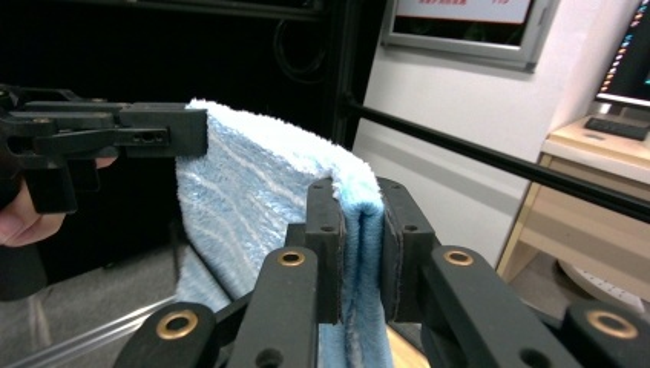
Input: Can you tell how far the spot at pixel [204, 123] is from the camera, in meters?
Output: 0.172 m
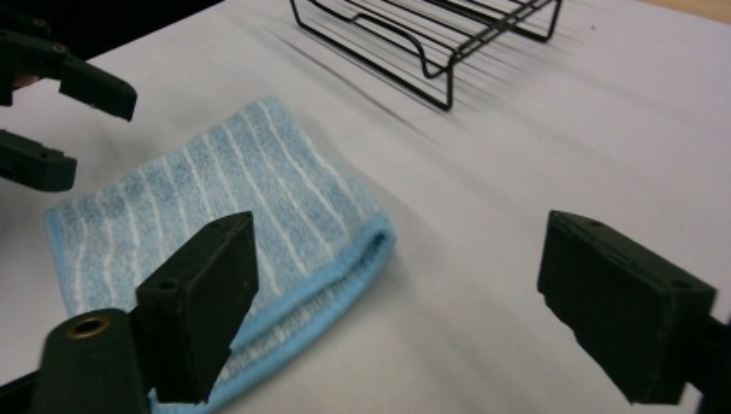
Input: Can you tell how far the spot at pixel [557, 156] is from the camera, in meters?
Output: 0.215 m
